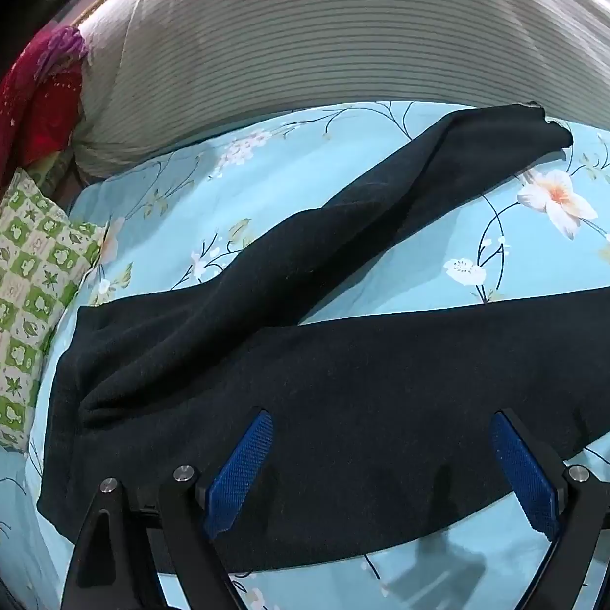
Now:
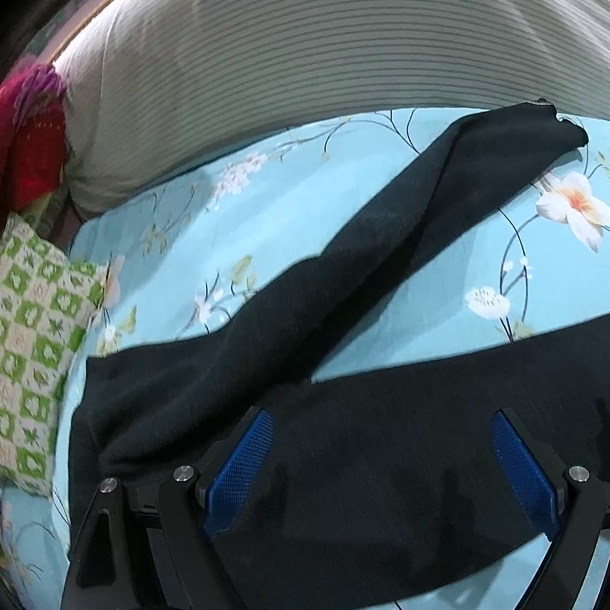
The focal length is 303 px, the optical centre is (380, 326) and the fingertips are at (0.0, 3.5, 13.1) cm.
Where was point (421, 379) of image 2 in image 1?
[401, 331]
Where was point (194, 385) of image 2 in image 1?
[183, 326]
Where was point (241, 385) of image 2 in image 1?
[230, 326]
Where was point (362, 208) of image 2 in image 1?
[357, 179]
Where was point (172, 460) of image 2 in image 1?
[153, 403]
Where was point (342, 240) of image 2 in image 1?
[338, 199]
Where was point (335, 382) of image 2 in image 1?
[321, 325]
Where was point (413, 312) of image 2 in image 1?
[396, 273]
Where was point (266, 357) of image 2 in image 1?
[258, 297]
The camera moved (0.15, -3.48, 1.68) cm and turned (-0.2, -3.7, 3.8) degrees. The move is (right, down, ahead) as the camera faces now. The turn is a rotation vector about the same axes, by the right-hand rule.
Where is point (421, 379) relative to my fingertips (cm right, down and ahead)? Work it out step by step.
Same point in image 1: (401, 331)
Lens distortion: small
Corrected for the turn = (401, 331) rotated by (0.2, 3.7, -3.8) degrees = (421, 328)
Parallax in y = 328 - 379 = -51 px
Pixels from centre = 328 - 326 = 2 px
Depth = (focal length * move down - pixels from centre * move ahead) / parallax = (303 * (-3.48) - 2 * 1.68) / (-51) = (-1054.44 - 3.36) / (-51) = -1057.8 / (-51) = 20.7 cm
Right of the camera = (x - centre x) * depth / focal length = (421 - 380) * 20.7 / 303 = 2.8 cm
Down from the camera = (y - centre y) * depth / focal length = (379 - 326) * 20.7 / 303 = 3.6 cm
From the fingertips = (right, down, depth) - fingertips = (2.8, 3.6, 20.7) - (0.0, 3.5, 13.1) = (2.8, 0.1, 7.6) cm
If I closed now, would that point be between the fingertips? no
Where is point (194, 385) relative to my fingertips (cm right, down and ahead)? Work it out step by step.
Same point in image 1: (183, 326)
Lens distortion: too large to triangulate
Depth ~ 18.9 cm
Right of the camera ~ -13.7 cm
Down from the camera ~ 4.3 cm
From the fingertips = (right, down, depth) - fingertips = (-13.7, 4.3, 18.9) - (0.0, 3.5, 13.1) = (-13.7, 0.8, 5.8) cm
If I closed now, would that point be between the fingertips? no
